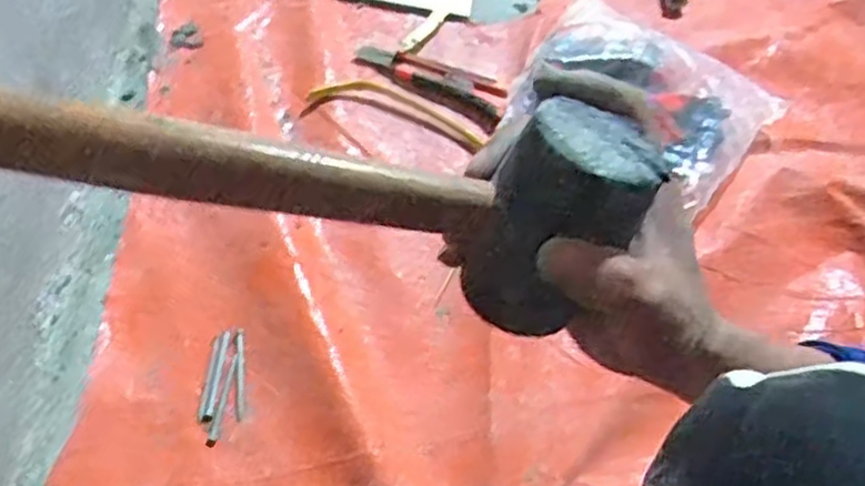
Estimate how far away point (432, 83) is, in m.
0.80
